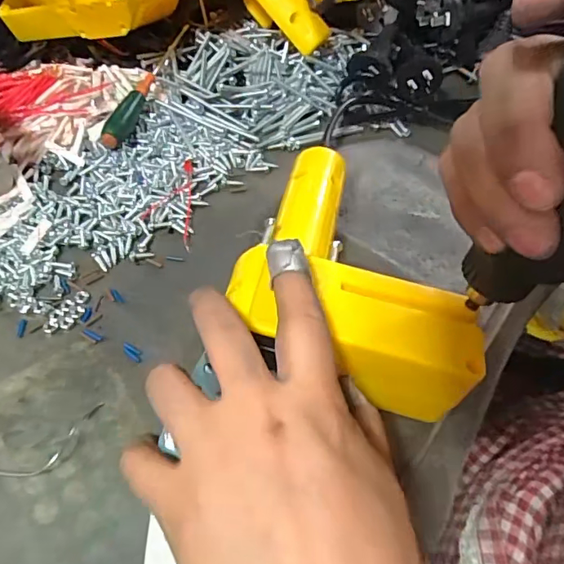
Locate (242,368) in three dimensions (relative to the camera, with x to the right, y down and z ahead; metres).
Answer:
(-0.015, 0.031, 0.177)

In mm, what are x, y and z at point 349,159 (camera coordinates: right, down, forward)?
(49, -90, 357)

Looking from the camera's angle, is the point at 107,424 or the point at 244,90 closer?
the point at 107,424

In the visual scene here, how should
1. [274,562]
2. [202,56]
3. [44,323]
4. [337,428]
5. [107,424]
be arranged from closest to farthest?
[274,562] < [337,428] < [107,424] < [44,323] < [202,56]

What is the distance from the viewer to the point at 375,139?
373 millimetres

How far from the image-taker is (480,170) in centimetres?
15.5

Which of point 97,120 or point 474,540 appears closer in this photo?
point 474,540

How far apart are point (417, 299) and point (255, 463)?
0.359 ft

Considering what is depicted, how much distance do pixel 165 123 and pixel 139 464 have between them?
25.0cm

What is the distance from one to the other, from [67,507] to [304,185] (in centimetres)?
19.9

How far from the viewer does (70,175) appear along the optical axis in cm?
31.3

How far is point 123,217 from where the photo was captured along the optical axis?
0.971 feet

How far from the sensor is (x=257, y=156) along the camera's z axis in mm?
340

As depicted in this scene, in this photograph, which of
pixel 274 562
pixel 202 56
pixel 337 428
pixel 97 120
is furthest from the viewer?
pixel 202 56

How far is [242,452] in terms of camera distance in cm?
16.2

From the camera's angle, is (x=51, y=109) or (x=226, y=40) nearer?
(x=51, y=109)

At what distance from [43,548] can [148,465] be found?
6.4 centimetres

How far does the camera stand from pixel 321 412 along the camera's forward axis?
6.70 inches

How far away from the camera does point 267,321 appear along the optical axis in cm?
20.4

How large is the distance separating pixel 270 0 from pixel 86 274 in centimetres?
26.8

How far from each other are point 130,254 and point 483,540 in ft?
0.800

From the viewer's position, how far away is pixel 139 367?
9.59 inches

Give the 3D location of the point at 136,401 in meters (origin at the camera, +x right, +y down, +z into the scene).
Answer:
(-0.070, 0.057, 0.232)
